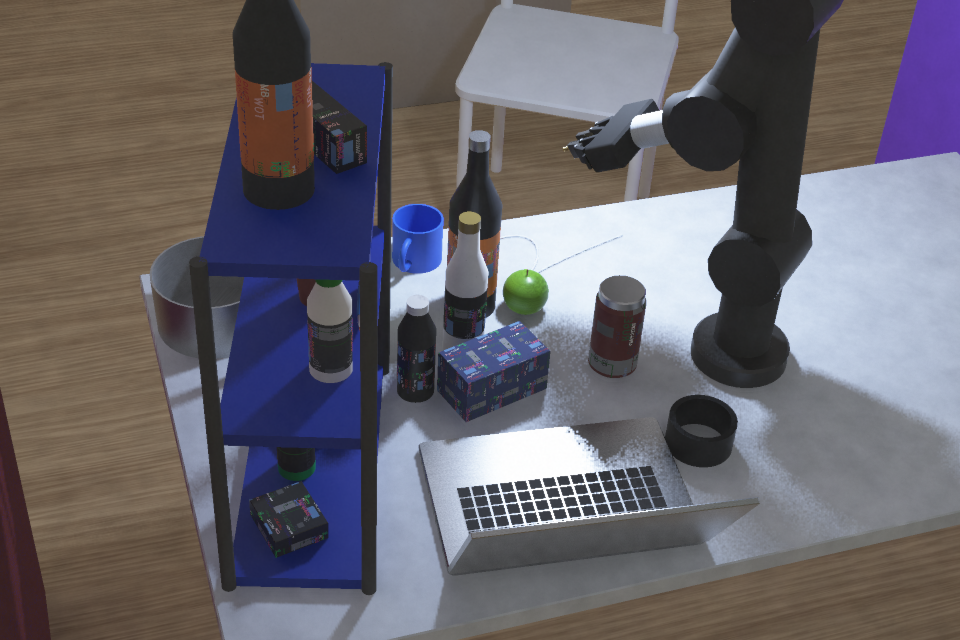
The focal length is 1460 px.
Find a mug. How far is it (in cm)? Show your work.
Location: (417, 238)
Opposite edges: (417, 204), (417, 273)
Apparent span = 273 - 204 = 69 px
Physical span ~ 11.1 cm
Depth = focal length * physical span / apparent span = 1460 * 11.1 / 69 = 234.9 cm
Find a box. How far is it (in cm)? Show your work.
Location: (288, 519)
Opposite edges: (259, 530), (317, 508)
Apparent span = sqrt((317 - 259)**2 + (530 - 508)**2) = 62 px
Physical span ~ 7.6 cm
Depth = focal length * physical span / apparent span = 1460 * 7.6 / 62 = 179.0 cm
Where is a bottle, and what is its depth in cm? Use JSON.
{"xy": [330, 331], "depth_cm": 163.1}
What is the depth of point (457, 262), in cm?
201.6
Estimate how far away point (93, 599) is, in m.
2.599
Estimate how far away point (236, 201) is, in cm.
153.7
